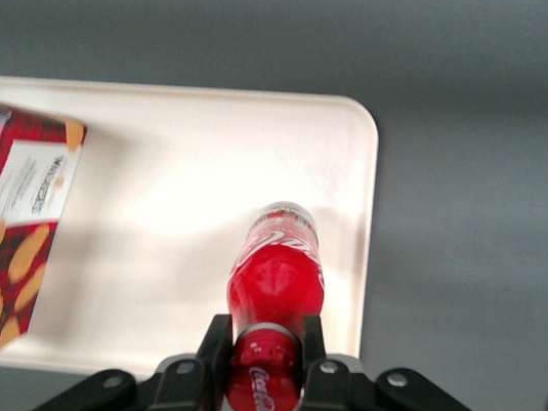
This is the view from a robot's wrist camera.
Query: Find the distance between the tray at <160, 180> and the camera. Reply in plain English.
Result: Maybe 14.5 inches.
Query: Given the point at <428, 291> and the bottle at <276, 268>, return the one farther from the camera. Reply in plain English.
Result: It's the point at <428, 291>.
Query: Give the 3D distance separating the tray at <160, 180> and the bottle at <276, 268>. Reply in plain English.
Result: The distance is about 9.0 inches.
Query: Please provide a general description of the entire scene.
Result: A pale tray with rounded corners rests on a plain grey surface. A red bottle with white lettering lies at the black gripper near the bottom of the view, and a red patterned package with a white label is partly visible at the left edge.
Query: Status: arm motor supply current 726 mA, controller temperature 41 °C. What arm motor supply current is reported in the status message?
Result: 726 mA
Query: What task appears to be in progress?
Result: Grasping or placing a bottle.
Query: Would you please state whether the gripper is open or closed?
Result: The gripper is partly open, with its fingers on either side of the bottle.
